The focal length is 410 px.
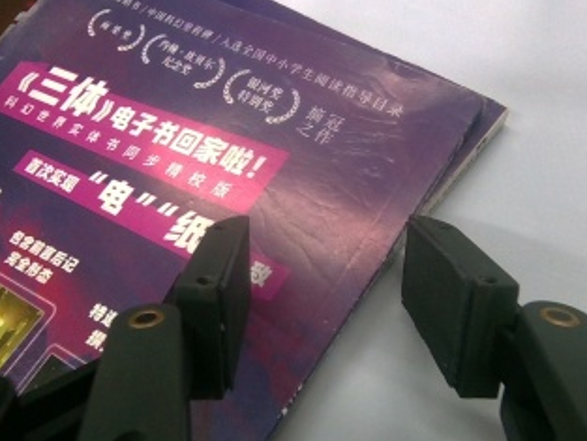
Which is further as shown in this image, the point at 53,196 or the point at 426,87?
the point at 53,196

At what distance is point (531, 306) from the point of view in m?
0.066

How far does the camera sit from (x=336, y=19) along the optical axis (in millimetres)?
156

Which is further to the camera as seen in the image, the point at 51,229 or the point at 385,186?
the point at 51,229

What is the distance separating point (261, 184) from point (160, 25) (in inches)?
3.71

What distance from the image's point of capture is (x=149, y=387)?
0.050 meters

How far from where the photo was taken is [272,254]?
9.5cm

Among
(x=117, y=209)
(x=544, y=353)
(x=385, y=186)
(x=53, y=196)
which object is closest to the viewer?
(x=544, y=353)

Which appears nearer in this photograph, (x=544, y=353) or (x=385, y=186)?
(x=544, y=353)

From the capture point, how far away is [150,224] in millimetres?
108

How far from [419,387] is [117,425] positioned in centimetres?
7.5

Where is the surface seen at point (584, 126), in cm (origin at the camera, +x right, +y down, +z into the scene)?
(8.1, -2.6, 11.3)

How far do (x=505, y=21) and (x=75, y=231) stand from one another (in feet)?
0.498

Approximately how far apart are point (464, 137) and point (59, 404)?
0.107 m

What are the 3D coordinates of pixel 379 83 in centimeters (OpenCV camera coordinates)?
(2.2, -3.5, 10.4)

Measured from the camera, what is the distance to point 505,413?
6.7 cm

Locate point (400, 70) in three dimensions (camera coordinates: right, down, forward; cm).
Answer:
(2.7, -3.8, 10.3)

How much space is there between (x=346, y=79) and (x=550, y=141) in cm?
6.1

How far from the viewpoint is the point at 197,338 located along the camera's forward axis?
0.067 meters

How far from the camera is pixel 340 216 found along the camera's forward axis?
95 mm

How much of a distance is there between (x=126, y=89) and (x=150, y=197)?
58 millimetres

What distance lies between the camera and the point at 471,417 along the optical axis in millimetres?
93

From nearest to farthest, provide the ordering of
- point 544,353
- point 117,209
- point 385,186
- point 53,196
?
1. point 544,353
2. point 385,186
3. point 117,209
4. point 53,196
